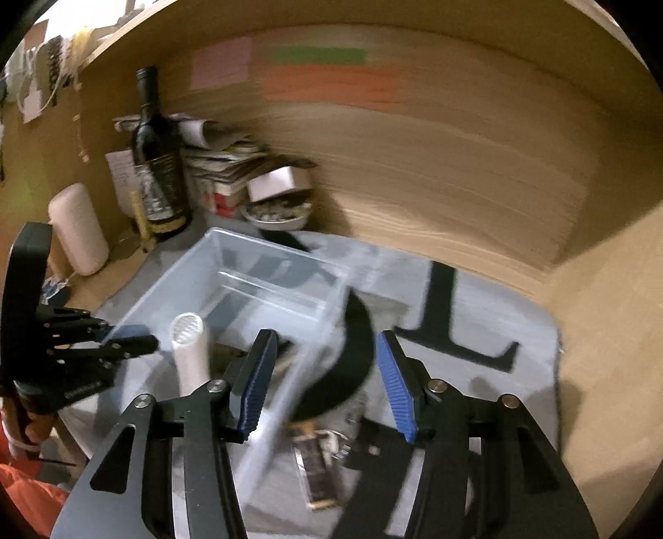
- Relative to the camera, is point [310, 376] farther off than point [317, 194]? Reply YES or NO.
- NO
- Taking point [231, 385] as the closer one, how much farther is point [376, 91] (m)?
- Approx. 0.197 metres
- Point [381, 195] vs point [298, 288], which is nearer the lens?
- Point [298, 288]
- Would you say point [106, 279] sits under 0.2 metres away from the camera? Reply YES or NO.
- NO
- how far between point [298, 288] and point [381, 195]
(in m)
- Approx. 0.203 metres
- Distance of point [317, 194] relative to point [231, 385] (m)?
- Approx. 0.379 metres
